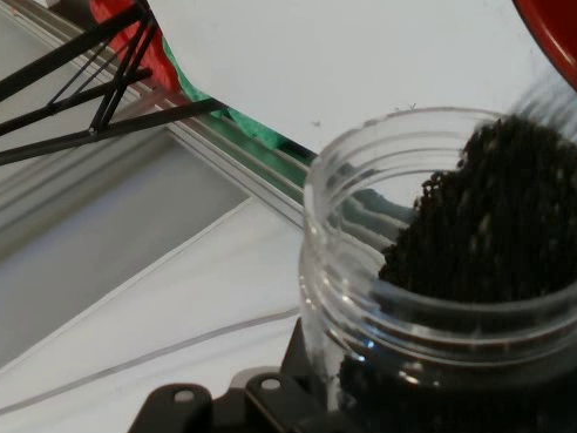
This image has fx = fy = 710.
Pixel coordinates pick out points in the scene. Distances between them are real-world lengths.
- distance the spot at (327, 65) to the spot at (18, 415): 559 millimetres
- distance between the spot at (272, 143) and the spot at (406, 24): 505 millimetres
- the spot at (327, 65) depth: 521 millimetres
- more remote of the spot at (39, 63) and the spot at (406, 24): the spot at (39, 63)
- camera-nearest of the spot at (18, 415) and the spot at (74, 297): the spot at (18, 415)
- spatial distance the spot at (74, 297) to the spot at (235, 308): 242 millimetres
